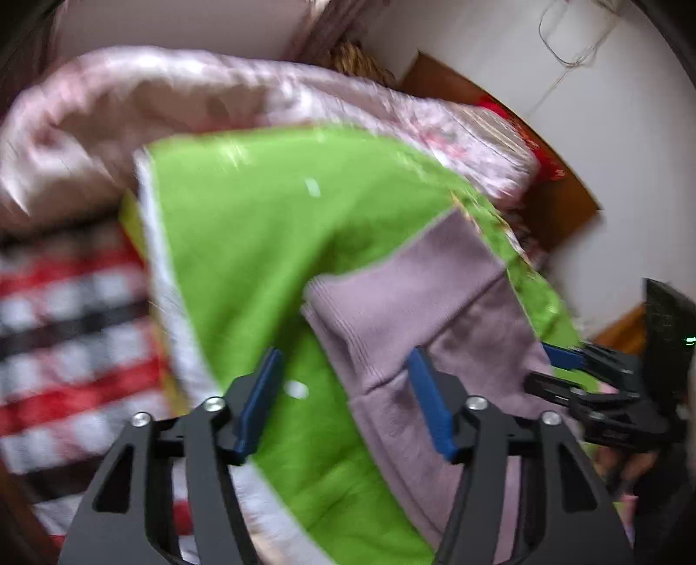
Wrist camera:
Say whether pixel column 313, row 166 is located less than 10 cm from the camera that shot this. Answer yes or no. No.
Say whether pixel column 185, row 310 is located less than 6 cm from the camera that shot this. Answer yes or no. No.
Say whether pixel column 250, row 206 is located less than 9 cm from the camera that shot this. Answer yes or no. No.
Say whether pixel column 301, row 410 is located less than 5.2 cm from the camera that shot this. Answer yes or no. No.
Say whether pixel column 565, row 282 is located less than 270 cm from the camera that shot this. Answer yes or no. Yes.
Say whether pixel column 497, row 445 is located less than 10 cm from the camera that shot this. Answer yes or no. Yes.
